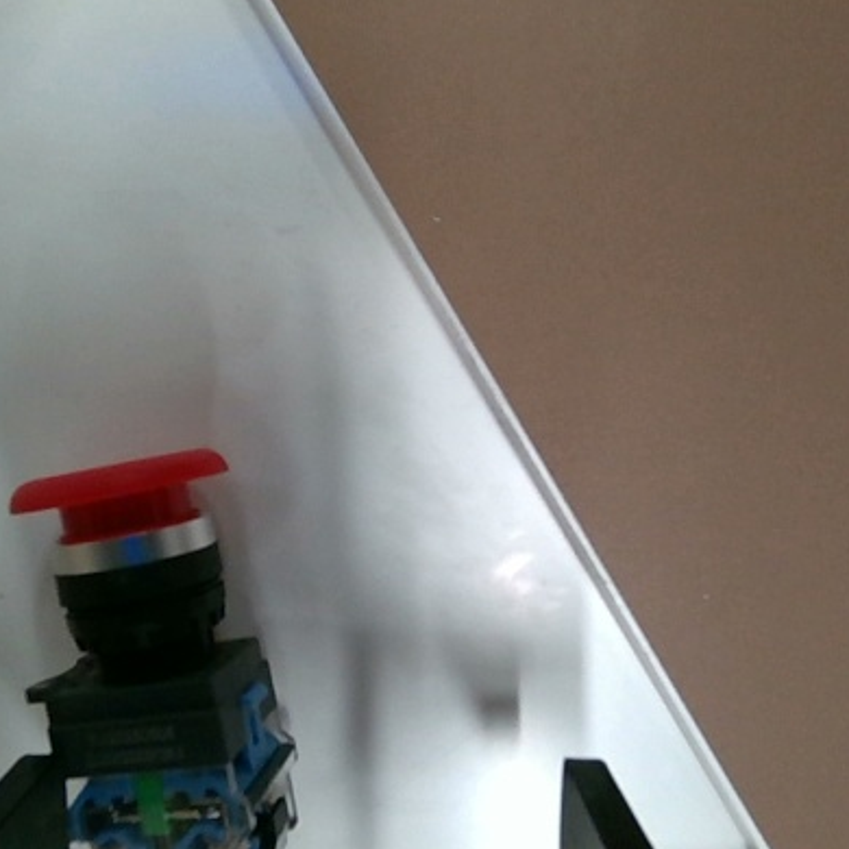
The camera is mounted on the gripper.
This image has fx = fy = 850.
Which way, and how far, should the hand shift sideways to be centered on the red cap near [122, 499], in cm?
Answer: 3.4 cm to the left.
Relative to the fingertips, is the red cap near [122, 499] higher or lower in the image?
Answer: Higher.
